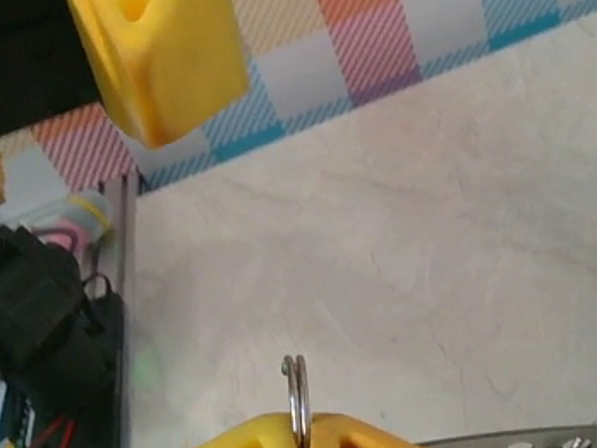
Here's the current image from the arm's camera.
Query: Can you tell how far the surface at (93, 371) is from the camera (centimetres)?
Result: 50.2 cm
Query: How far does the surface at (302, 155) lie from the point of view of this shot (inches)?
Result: 27.4 in
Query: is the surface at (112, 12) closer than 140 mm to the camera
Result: yes
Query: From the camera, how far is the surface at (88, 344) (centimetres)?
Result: 50.4 cm
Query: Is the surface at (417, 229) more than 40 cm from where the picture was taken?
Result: yes
